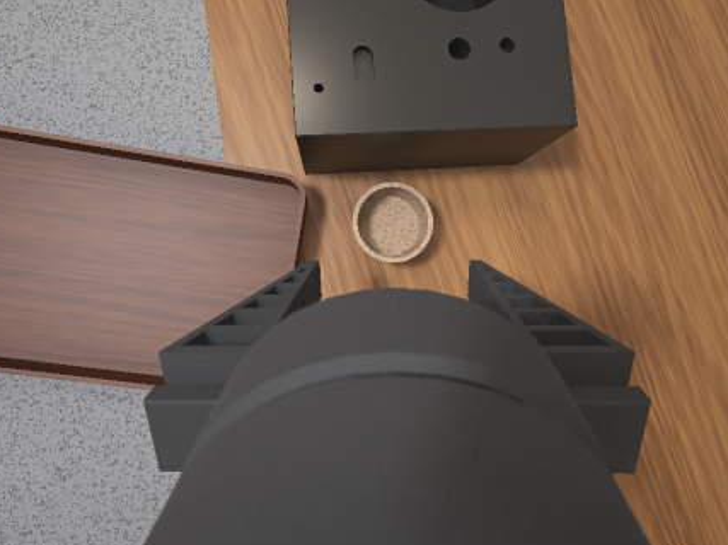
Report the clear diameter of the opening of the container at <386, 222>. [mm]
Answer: 34
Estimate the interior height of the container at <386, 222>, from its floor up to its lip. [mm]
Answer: 16
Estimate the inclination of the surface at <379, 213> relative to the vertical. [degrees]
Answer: 90
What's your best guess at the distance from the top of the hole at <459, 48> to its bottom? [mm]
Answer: 12
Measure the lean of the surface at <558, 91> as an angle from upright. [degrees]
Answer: 90
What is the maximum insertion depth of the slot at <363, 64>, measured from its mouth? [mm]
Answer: 4
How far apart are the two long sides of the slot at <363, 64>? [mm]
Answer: 8
